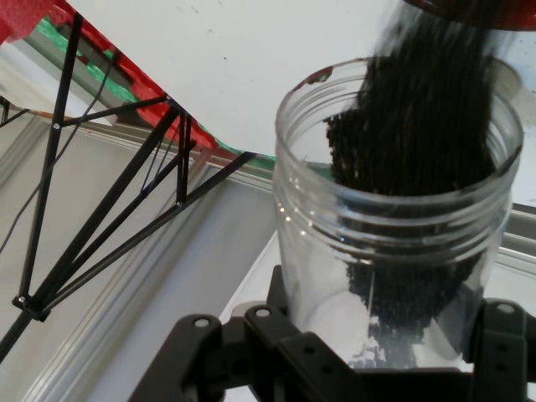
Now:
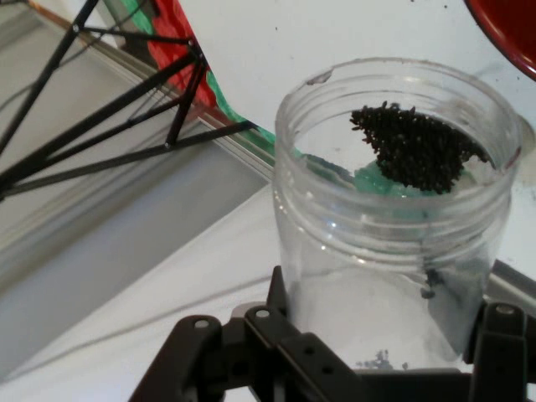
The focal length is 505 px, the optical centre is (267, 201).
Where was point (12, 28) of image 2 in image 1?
[25, 140]
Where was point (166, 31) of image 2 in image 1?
[145, 94]
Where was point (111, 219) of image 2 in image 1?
[161, 288]
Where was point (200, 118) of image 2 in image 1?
[208, 162]
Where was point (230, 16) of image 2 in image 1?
[182, 62]
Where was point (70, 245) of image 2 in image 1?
[132, 327]
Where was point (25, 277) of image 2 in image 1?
[102, 372]
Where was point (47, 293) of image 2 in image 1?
[125, 381]
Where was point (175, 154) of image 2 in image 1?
[200, 202]
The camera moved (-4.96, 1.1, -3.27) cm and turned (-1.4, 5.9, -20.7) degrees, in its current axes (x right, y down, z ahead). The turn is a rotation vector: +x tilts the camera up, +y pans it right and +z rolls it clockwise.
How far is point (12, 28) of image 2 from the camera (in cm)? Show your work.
Match in image 1: (25, 140)
Lens distortion: small
Corrected for the turn = (25, 140) rotated by (1.4, -5.9, 20.7) degrees = (0, 28)
Disparity in x = 0 - 12 = -12 px
Pixels from centre = 0 - 267 = -267 px
Depth = (focal length · move right - pixels from centre · move ahead) / disparity = (505 · (-4.96) - (-267) · (-3.27)) / (-12) = (-2504.8 - 873.09) / (-12) = -3377.89 / (-12) = 281.5 cm
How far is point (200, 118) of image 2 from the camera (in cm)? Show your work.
Match in image 1: (208, 162)
Lens distortion: small
Corrected for the turn = (208, 162) rotated by (1.4, -5.9, 20.7) degrees = (176, 121)
Disparity in x = 176 - 200 = -24 px
Pixels from centre = 176 - 267 = -91 px
Depth = (focal length · move right - pixels from centre · move ahead) / disparity = (505 · (-4.96) - (-91) · (-3.27)) / (-24) = (-2504.8 - 297.57) / (-24) = -2802.37 / (-24) = 116.8 cm
